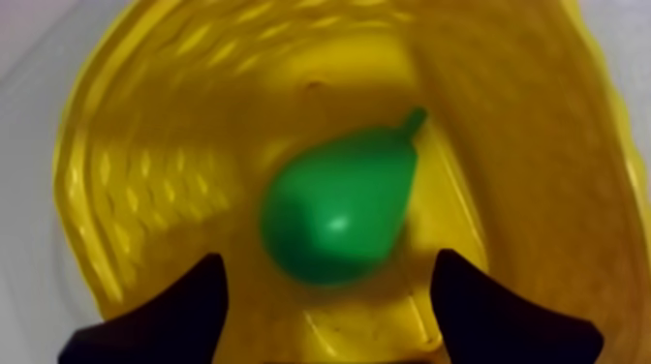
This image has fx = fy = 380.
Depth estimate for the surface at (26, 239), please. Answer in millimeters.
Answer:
293 millimeters.
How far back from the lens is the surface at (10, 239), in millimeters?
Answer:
303 millimeters.
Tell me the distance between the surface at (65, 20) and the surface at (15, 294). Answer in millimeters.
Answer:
309 millimeters.
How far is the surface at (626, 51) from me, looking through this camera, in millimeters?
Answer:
168 millimeters.
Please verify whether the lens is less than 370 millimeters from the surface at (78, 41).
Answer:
Yes.
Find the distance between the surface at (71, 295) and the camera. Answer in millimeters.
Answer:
282 millimeters.
